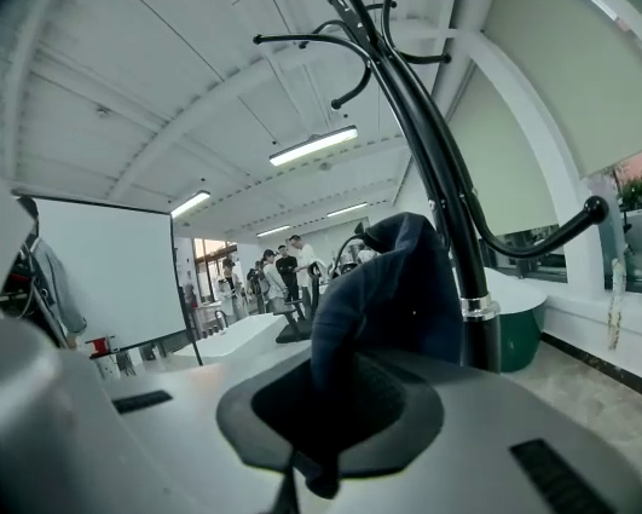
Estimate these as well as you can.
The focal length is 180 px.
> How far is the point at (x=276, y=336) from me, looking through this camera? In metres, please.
2.012 metres
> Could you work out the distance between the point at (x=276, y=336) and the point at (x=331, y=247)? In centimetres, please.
305.5 centimetres
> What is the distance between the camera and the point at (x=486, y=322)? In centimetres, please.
14.6 centimetres
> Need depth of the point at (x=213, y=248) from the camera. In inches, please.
165.0 inches
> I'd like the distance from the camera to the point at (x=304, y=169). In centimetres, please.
314.6 centimetres
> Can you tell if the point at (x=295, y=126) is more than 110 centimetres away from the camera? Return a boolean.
true
